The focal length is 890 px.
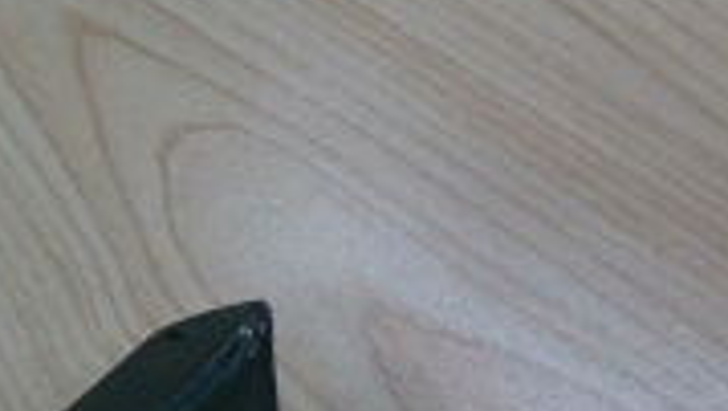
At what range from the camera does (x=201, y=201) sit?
5.13 inches

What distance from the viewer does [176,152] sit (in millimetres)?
136

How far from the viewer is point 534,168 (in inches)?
4.83

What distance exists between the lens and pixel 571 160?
12.2 cm

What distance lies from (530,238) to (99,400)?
0.198 feet

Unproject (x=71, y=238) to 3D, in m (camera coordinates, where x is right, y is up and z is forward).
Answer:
(-0.039, -0.005, 0.131)

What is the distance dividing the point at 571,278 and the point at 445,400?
23 millimetres

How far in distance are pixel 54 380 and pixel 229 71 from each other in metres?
0.05

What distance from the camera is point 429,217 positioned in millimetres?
122

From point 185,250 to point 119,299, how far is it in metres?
0.01

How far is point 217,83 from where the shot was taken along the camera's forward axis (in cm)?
14.3

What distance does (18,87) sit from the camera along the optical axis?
0.15m

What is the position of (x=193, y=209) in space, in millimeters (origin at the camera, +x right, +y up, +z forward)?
(-23, -1, 130)

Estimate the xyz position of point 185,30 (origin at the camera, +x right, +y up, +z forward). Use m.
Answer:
(-0.027, 0.027, 0.151)

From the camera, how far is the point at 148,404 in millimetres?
74

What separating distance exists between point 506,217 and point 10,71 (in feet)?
0.27

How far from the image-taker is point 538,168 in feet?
0.40
